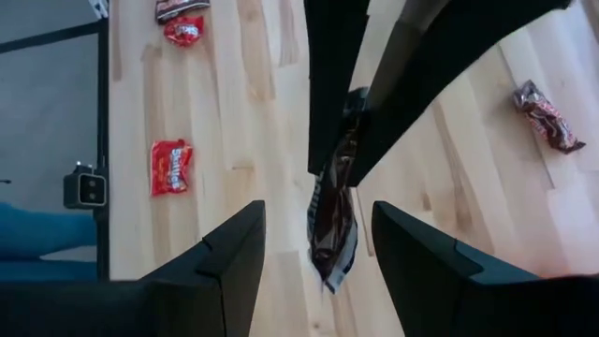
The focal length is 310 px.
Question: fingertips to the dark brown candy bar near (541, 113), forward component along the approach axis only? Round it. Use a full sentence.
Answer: The dark brown candy bar near (541, 113) lies ahead of the gripper tips, along the gripper axis, by 10 in.

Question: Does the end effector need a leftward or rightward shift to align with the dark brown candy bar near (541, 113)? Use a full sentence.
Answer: For alignment with the dark brown candy bar near (541, 113), the direction of travel is right.

